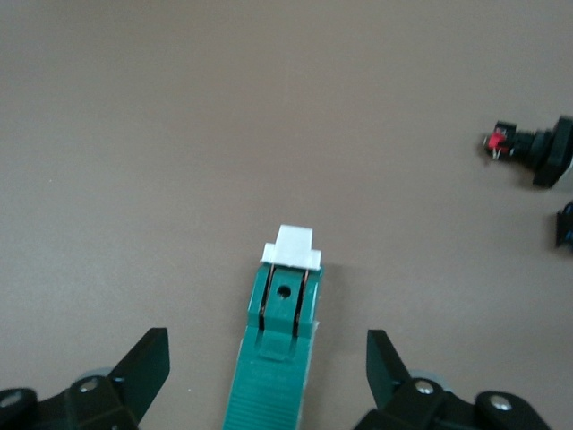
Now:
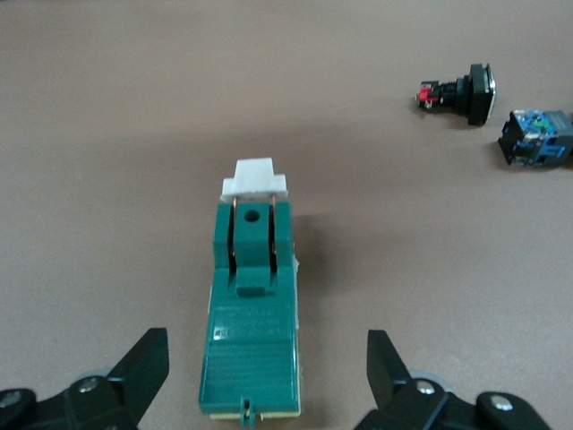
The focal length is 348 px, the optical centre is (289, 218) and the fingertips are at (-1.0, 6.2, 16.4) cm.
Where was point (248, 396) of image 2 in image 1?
out of view
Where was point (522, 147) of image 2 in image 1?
out of view
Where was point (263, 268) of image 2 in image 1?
[286, 335]
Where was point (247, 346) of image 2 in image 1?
[261, 405]
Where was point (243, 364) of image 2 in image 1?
[255, 419]
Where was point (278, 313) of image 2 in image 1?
[291, 381]
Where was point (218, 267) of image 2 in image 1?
[250, 326]
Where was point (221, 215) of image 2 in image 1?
[258, 282]
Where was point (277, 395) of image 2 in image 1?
out of view
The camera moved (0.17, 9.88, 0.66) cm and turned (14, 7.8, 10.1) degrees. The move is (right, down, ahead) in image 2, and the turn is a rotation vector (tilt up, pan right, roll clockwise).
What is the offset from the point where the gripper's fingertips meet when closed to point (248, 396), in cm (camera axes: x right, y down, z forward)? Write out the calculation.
Match in image 1: out of view, so can't triangulate
Estimated depth ≈ 14.8 cm
Right of the camera = (x - centre x) × depth / focal length = (248 - 289) × 14.8 / 348 = -1.7 cm
Down from the camera = (y - centre y) × depth / focal length = (396 - 218) × 14.8 / 348 = 7.6 cm
From the fingertips = (right, down, depth) - fingertips = (-1.7, 7.6, 14.8) - (-1.0, 6.2, 16.4) = (-0.7, 1.4, -1.6) cm
Between the fingers? maybe
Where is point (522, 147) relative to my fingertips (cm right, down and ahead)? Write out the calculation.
Match in image 1: out of view, so can't triangulate
Estimated depth ≈ 26.6 cm
Right of the camera ≈ 18.0 cm
Down from the camera ≈ -5.5 cm
From the fingertips = (right, down, depth) - fingertips = (18.0, -5.5, 26.6) - (-1.0, 6.2, 16.4) = (19.0, -11.7, 10.2) cm
Between the fingers? no
